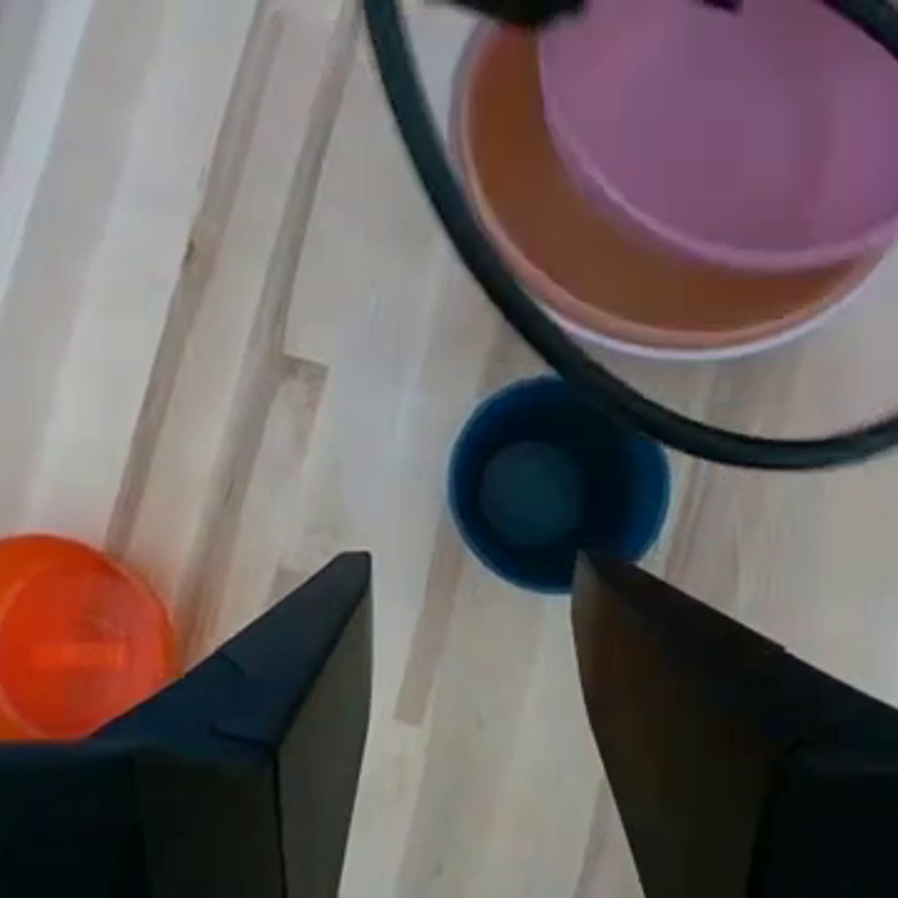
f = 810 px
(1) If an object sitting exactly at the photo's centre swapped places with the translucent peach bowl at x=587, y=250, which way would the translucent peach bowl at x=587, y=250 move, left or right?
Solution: left
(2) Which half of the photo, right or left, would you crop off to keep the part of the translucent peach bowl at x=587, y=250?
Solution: left
